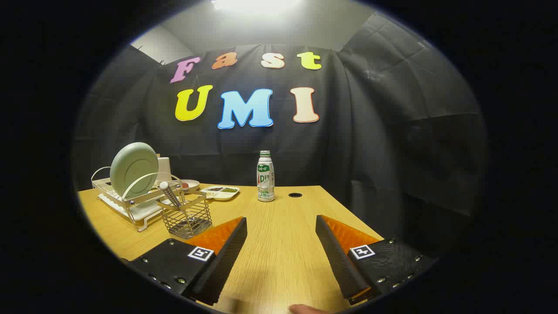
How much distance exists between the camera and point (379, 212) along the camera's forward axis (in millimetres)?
585

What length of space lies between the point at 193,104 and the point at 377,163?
1223 millimetres

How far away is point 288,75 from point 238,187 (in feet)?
2.960

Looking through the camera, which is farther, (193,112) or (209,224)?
(193,112)

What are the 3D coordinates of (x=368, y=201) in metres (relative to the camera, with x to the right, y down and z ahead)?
(0.473, 0.247, 0.660)

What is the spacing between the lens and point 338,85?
0.813 m

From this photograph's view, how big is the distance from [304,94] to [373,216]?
94.1cm

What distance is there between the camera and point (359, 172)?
0.738 metres

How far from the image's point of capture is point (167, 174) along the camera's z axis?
599 millimetres

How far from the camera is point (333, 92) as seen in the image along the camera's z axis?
82.4 centimetres

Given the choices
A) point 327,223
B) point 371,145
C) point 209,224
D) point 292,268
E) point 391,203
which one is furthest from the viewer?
point 371,145

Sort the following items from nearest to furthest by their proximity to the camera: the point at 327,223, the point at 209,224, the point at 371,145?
the point at 327,223 < the point at 209,224 < the point at 371,145

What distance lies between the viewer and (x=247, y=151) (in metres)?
0.826

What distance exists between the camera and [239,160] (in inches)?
32.46

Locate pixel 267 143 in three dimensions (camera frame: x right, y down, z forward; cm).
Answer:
(-8.8, -13.1, 83.2)

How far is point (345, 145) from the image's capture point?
81.1 centimetres

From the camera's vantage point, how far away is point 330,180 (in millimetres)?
855

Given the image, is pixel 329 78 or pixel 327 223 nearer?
pixel 327 223

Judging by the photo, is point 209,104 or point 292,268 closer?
point 292,268

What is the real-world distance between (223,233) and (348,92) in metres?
1.052

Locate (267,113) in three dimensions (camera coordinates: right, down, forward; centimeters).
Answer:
(-8.9, -34.7, 82.3)

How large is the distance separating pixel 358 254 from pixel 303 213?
321mm

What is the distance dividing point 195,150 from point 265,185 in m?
0.613
